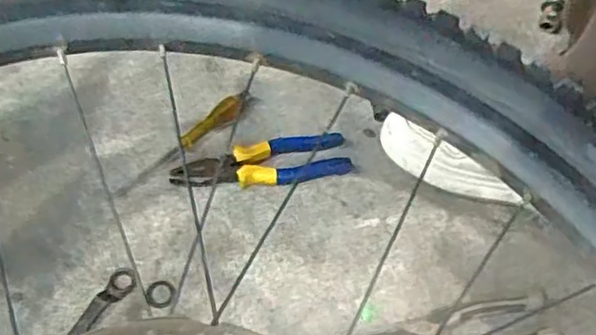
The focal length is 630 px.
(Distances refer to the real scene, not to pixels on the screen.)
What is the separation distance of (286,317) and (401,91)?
0.28m

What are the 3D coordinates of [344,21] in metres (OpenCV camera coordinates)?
(0.027, -0.087, 0.381)

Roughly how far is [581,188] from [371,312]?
0.920 ft

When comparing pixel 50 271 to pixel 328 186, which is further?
pixel 328 186

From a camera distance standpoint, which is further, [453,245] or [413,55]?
[453,245]

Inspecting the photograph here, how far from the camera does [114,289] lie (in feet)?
1.90

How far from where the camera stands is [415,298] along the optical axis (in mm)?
608

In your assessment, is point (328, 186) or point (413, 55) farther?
point (328, 186)

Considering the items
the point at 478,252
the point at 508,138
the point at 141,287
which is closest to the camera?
the point at 508,138

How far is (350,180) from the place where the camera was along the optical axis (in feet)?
2.25

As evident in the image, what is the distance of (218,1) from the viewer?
37.4 cm

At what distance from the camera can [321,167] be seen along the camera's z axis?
685 millimetres

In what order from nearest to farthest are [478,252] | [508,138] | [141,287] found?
1. [508,138]
2. [141,287]
3. [478,252]

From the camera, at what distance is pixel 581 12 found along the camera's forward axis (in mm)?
426

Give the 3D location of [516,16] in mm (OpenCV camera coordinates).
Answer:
(283, -197, 859)

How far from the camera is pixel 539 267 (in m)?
0.63

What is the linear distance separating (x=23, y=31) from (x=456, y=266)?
454 millimetres

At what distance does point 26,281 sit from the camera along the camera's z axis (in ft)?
1.91

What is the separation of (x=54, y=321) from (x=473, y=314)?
1.263ft

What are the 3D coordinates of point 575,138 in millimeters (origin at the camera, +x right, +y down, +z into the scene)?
(154, -16, 370)

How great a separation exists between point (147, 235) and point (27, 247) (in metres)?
0.12

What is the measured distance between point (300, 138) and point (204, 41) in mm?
327

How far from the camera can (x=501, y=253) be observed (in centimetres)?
64.5
